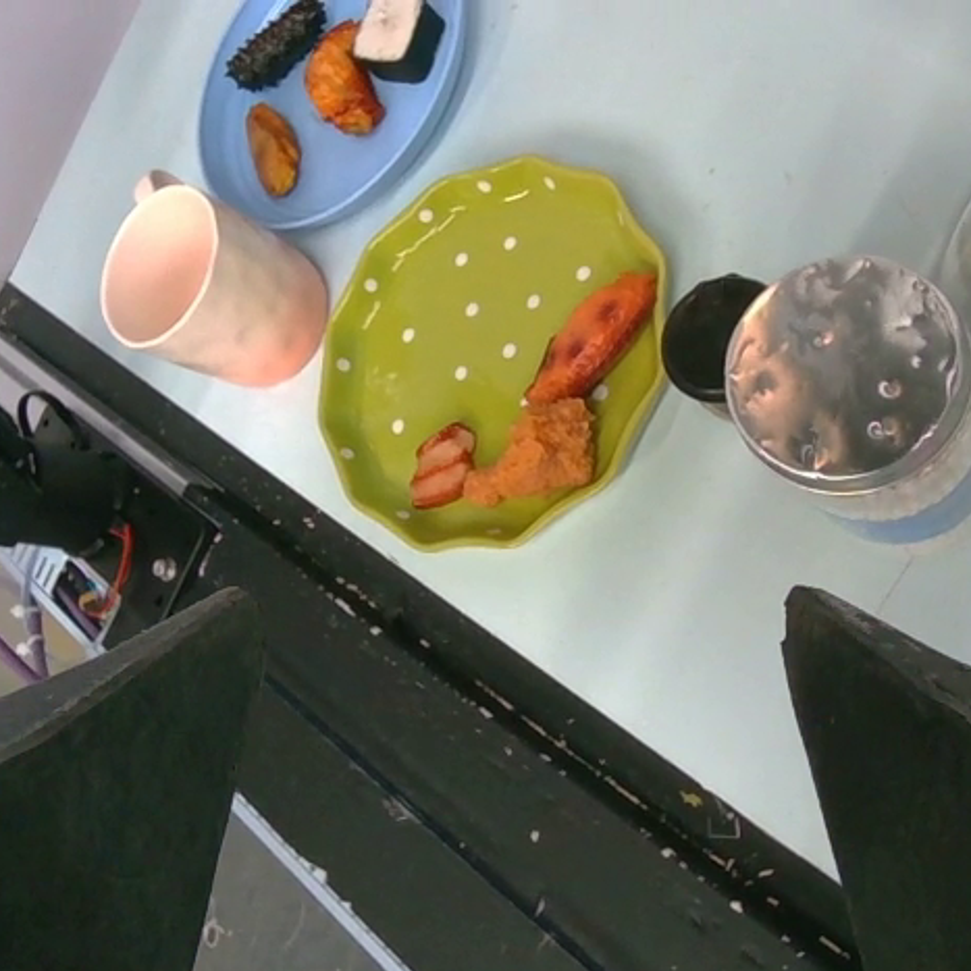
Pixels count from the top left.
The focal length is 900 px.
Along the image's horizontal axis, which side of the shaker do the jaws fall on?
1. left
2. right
1. left
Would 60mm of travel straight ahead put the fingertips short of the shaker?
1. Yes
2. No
1. Yes
